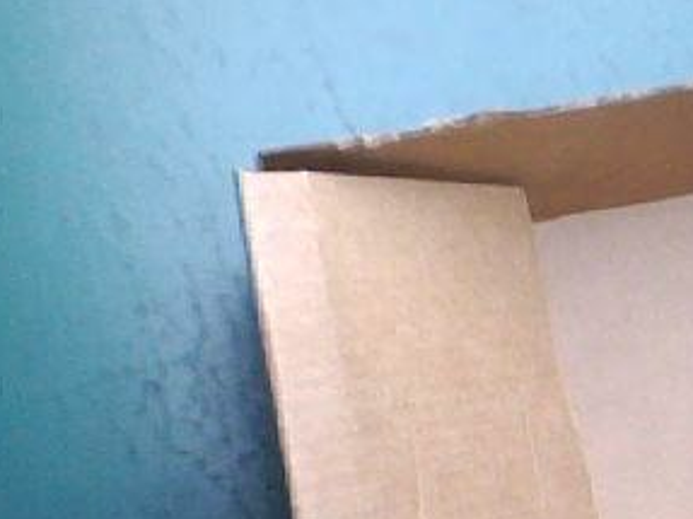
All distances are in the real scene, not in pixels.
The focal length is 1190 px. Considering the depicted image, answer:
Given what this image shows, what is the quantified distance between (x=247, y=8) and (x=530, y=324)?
0.136 metres

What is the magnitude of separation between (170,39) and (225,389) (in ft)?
0.359

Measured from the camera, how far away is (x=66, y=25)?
0.367m

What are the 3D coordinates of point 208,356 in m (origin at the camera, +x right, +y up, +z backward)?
(-0.041, -0.029, -0.352)

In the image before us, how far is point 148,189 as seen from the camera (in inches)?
14.17

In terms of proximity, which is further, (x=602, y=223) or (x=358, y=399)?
(x=602, y=223)

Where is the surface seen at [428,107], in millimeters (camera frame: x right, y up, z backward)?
(25, 47, -370)

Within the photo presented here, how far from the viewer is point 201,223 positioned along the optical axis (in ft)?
1.177

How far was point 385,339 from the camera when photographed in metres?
0.263

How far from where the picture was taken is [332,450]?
240 millimetres

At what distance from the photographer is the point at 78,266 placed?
355 millimetres

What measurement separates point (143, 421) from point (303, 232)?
12.0 centimetres

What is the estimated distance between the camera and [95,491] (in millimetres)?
343

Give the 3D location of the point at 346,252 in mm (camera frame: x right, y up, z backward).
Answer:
(0, 2, -262)

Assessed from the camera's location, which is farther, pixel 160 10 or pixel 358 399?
pixel 160 10

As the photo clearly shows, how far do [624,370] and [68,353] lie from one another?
164 millimetres

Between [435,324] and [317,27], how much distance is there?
0.427 ft

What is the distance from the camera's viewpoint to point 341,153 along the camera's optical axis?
0.268m

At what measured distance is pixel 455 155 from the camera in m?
0.287

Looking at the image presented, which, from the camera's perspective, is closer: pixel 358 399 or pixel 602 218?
pixel 358 399

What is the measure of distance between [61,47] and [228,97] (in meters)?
0.053
